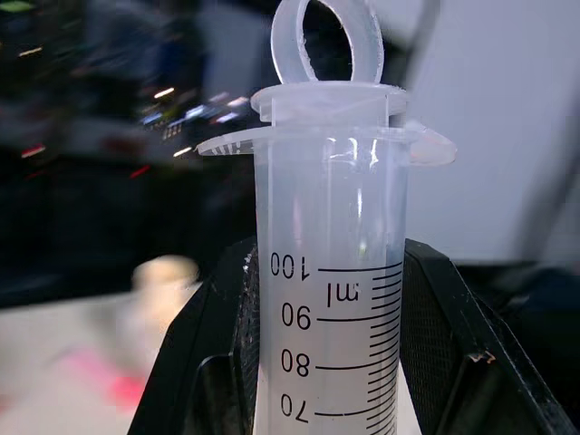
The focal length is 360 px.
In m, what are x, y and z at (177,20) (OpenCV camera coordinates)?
(-0.262, -0.457, 0.822)

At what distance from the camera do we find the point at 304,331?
0.254ft

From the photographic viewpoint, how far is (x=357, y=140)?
7.3 cm

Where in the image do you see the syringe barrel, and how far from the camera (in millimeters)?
[332, 308], 75 millimeters

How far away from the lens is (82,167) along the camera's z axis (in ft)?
2.763

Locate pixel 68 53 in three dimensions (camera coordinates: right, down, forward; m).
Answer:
(-0.508, -0.375, 0.811)

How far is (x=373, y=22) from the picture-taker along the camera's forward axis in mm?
77

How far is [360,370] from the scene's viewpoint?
7.8 cm

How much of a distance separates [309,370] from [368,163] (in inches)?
1.83

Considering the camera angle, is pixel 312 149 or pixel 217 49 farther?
pixel 217 49

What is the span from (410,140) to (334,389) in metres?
0.057

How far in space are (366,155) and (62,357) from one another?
18.85 inches

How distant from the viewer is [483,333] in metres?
0.060

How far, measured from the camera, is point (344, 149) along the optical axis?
2.87 inches

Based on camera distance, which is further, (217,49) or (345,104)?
(217,49)

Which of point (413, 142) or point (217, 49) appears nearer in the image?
point (413, 142)

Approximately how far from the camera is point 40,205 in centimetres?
83.8

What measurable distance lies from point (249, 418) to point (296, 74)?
0.236ft
